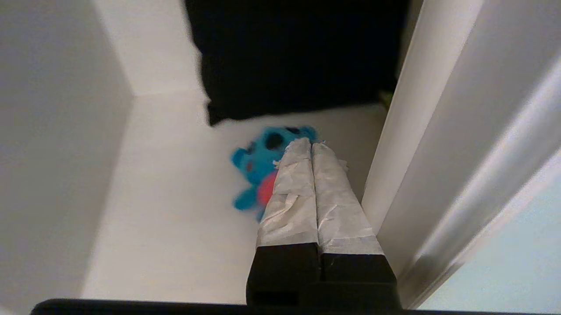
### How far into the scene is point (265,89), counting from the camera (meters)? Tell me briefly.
0.438 m.

